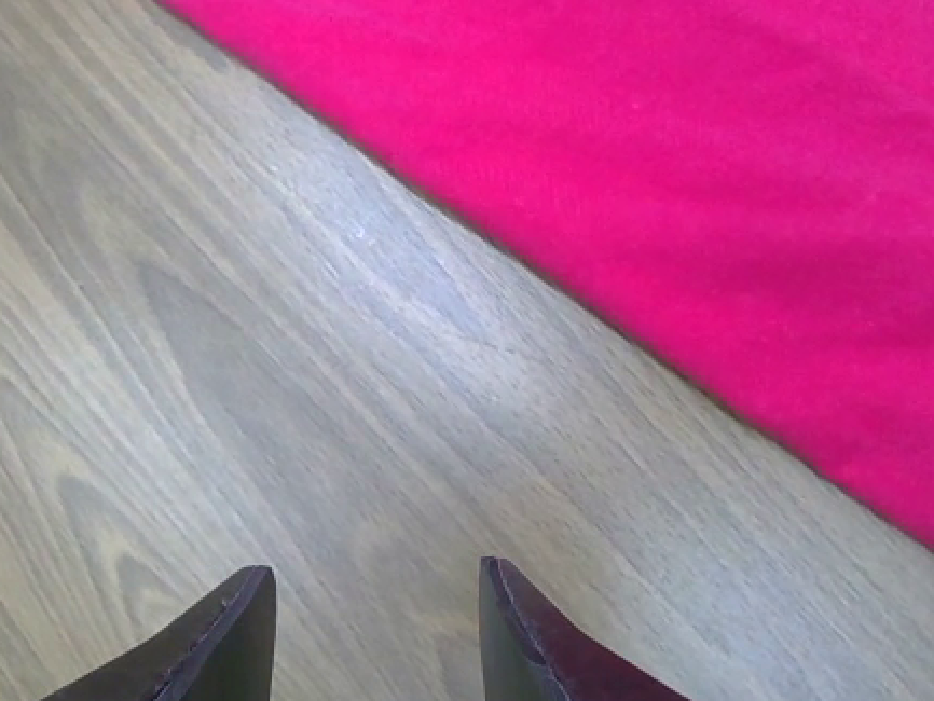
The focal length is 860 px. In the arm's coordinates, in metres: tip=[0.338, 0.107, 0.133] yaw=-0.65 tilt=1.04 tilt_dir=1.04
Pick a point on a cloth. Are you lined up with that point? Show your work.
Cloth: pixel (799, 160)
Where the gripper would land if lowered vertically: (459, 587)
Offset right in the picture ~ 0.101 m
Offset up in the picture ~ 0.115 m
Picture right, in the arm's axes = (cos(yaw), sin(yaw)) = (cos(-0.65), sin(-0.65)) = (0.796, -0.605)
Picture up, in the arm's axes = (-sin(yaw), cos(yaw)) = (0.605, 0.796)
Move = offset right * picture right + offset up * picture up = 0.101 * (0.796, -0.605) + 0.115 * (0.605, 0.796) = (0.150, 0.030) m
Goal = tip + move = (0.338, 0.107) + (0.150, 0.030) = (0.488, 0.137) m
Distance to move = sqrt(0.150**2 + 0.030**2) = 0.153 m
Lined up (within 0.02 m)? 0.153 >= 0.02, so no
